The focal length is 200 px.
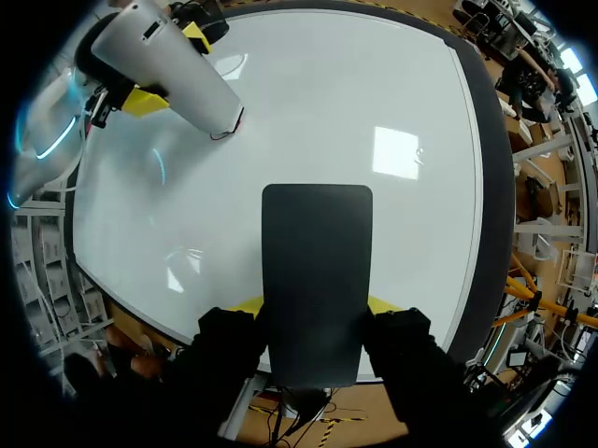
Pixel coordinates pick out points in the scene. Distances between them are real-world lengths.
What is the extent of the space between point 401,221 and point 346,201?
135 mm

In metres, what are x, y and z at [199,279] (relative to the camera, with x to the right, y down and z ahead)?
(-0.137, 0.068, 0.208)

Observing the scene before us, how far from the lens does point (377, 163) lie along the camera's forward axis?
19.4 centimetres

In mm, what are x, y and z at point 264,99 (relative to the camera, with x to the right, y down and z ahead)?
(-55, -151, 199)

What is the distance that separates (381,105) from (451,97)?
0.129 m

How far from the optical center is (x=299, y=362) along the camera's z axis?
87 millimetres

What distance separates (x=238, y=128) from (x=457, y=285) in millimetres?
333

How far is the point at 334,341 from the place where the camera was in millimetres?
88

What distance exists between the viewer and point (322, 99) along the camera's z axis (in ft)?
0.641

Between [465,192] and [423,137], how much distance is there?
0.088m

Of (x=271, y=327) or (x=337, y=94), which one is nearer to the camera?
(x=271, y=327)

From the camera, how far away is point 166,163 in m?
0.207

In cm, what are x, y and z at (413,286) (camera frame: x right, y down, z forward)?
(11.7, 7.0, 19.5)

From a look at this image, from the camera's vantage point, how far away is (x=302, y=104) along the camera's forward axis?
0.645 ft

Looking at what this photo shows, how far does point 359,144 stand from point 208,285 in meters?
0.237

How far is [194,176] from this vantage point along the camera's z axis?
20.5cm

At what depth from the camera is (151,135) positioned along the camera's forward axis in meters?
0.208

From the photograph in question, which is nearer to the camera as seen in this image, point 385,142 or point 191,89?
point 191,89

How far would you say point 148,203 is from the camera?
0.210 meters

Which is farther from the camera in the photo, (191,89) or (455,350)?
(455,350)
